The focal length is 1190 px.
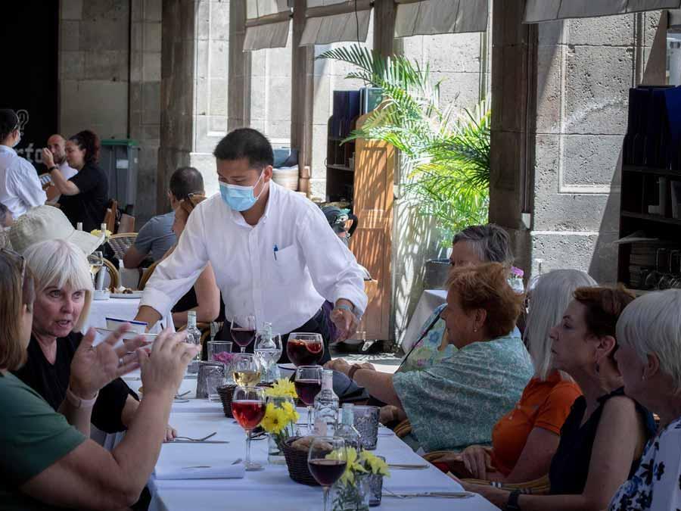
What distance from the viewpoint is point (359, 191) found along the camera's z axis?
9.45m

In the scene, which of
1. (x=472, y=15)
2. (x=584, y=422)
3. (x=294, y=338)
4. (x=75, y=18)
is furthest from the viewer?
(x=75, y=18)

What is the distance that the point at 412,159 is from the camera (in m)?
9.12

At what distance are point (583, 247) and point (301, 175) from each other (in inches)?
197

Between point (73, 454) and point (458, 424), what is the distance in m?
1.69

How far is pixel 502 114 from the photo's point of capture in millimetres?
7411

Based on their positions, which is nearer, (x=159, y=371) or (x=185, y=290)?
(x=159, y=371)

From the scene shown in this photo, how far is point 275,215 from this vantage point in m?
4.78

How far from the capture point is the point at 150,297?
15.2 feet

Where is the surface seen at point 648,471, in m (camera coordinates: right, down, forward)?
(0.62, 0.44, 2.43)

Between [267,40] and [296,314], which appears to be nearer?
[296,314]

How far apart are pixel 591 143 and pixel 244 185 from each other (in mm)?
3178

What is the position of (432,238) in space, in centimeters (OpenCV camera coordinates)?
(73, -13, 949)

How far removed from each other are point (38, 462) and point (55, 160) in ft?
31.4

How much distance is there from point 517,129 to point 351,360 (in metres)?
2.33

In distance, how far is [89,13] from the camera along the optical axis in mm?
20031

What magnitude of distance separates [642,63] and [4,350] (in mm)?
5636

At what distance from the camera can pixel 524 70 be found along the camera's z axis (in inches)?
282

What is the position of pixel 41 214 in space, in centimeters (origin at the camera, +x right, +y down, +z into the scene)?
(-119, -16, 470)

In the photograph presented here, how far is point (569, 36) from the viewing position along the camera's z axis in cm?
708

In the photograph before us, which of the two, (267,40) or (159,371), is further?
(267,40)

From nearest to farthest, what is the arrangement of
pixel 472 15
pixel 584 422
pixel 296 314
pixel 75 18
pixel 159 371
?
pixel 159 371
pixel 584 422
pixel 296 314
pixel 472 15
pixel 75 18

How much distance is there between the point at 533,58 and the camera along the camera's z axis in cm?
711
